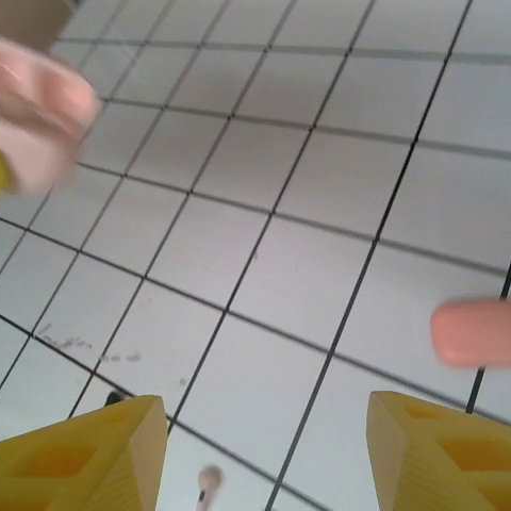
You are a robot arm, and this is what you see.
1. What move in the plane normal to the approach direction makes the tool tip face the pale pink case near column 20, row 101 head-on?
8.7 centimeters left and 5.6 centimeters up
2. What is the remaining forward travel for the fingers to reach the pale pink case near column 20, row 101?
9.1 centimeters
